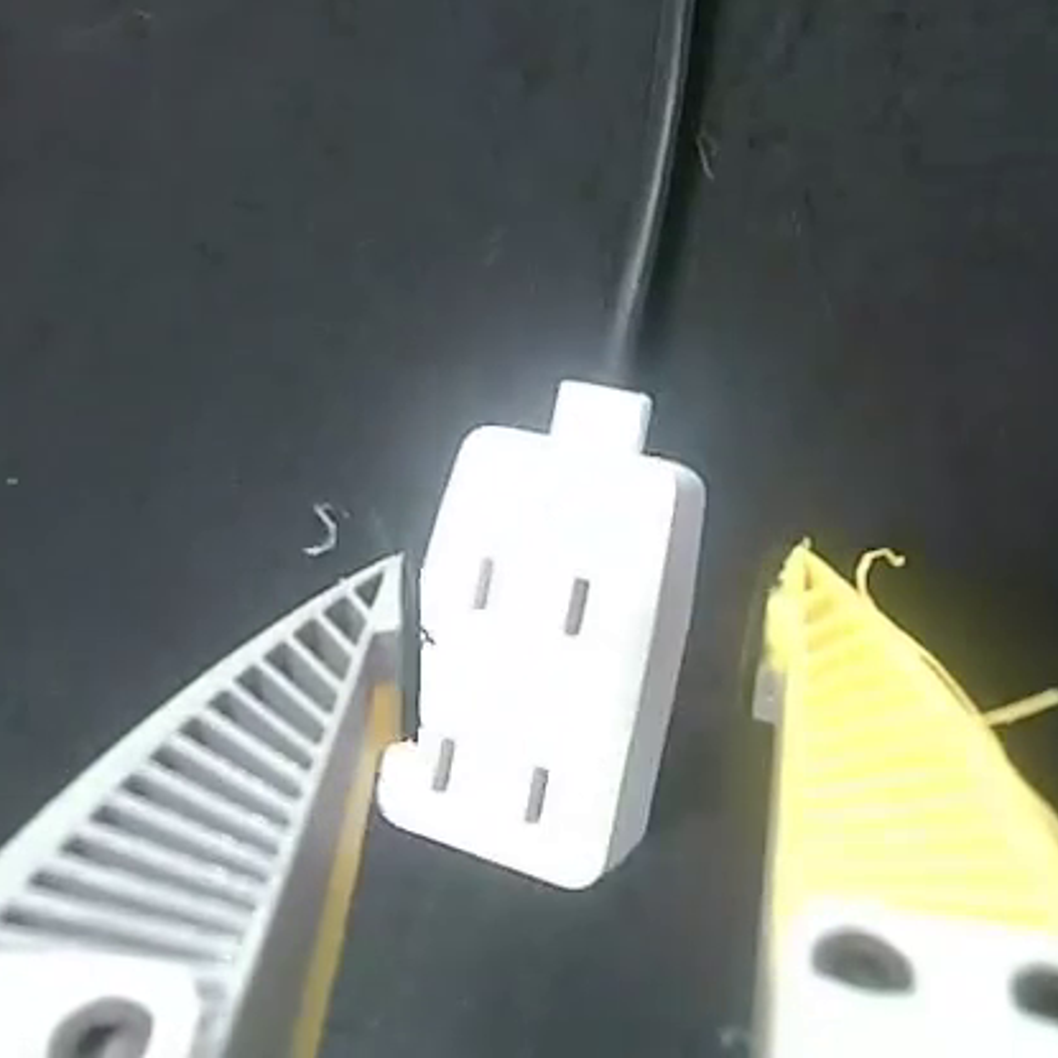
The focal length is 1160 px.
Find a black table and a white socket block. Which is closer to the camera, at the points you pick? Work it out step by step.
Black table: pixel (52, 217), depth ≈ 18.5 cm
White socket block: pixel (546, 651), depth ≈ 12.5 cm
Compare the depths: 12.5 < 18.5
Closer to the camera: white socket block
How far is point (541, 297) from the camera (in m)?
0.151
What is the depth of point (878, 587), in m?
0.133
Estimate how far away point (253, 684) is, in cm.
10.4
